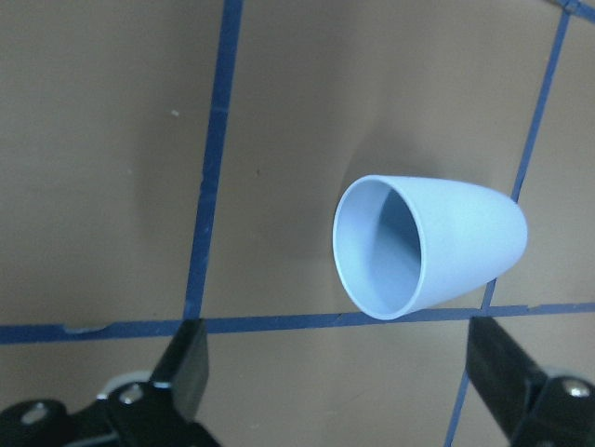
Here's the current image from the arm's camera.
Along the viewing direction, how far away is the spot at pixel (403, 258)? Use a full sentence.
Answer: The spot at pixel (403, 258) appears at a camera distance of 293mm.
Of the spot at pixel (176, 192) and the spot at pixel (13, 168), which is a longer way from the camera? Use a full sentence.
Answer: Checking the spot at pixel (176, 192) against the spot at pixel (13, 168), the farther from the camera turns out to be the spot at pixel (176, 192).
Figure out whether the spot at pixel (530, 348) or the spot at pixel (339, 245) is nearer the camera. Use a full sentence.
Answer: Comparing the spot at pixel (339, 245) with the spot at pixel (530, 348), the nearer to the camera is the spot at pixel (339, 245).
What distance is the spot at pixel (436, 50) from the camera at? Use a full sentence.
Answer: In this image, the depth of the spot at pixel (436, 50) is roughly 281mm.
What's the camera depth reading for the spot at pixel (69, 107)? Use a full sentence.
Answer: The distance from the camera to the spot at pixel (69, 107) comes out to 203mm.
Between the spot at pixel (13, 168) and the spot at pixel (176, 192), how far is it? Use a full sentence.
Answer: From the spot at pixel (176, 192) to the spot at pixel (13, 168) it is 74mm.
